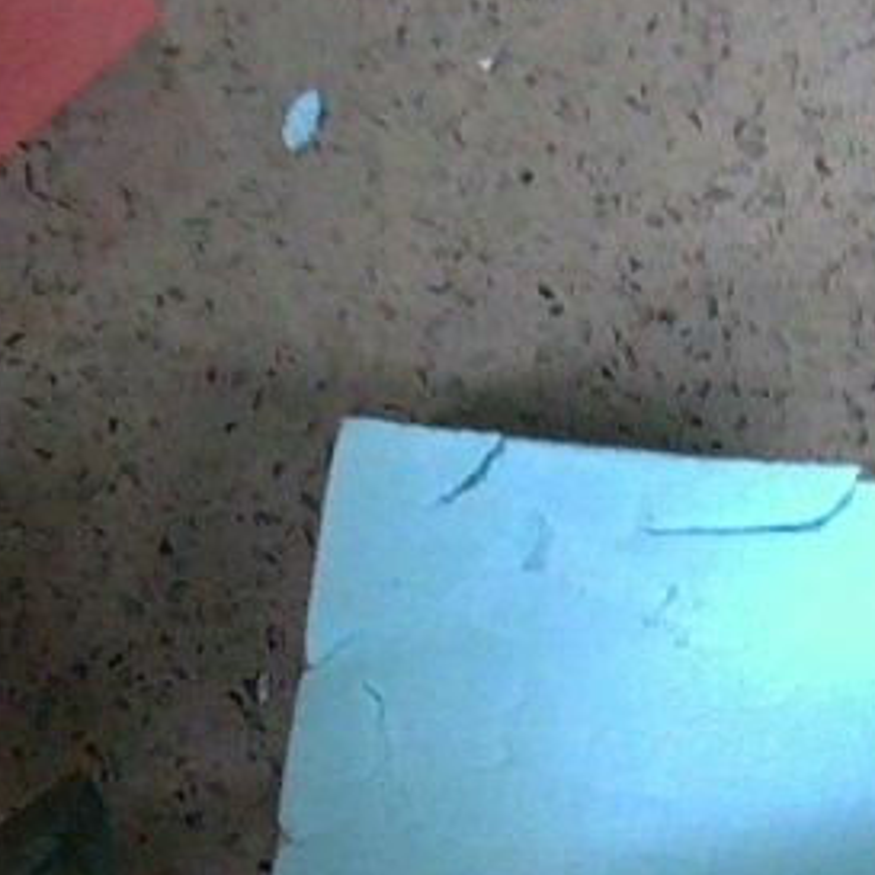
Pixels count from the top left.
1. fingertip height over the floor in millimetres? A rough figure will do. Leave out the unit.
68
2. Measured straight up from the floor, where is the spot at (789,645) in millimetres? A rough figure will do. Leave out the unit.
59
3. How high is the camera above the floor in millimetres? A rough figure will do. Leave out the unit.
168
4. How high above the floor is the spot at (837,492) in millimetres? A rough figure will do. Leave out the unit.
59
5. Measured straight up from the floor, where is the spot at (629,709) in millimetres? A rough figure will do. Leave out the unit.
59
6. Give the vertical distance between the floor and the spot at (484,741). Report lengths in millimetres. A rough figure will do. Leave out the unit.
58
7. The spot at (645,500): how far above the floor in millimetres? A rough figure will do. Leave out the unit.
58
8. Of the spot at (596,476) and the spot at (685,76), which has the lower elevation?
spot at (685,76)
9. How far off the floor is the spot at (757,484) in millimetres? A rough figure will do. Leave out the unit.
59
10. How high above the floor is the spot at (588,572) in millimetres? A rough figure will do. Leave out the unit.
58
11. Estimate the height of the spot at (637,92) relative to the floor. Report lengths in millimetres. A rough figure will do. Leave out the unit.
0
